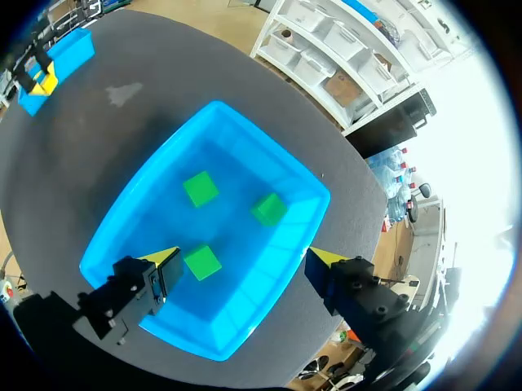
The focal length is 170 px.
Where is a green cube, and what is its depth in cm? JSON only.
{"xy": [200, 187], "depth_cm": 17.3}
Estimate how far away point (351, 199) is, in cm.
28.5
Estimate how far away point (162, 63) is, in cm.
22.6
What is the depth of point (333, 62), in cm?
102.5
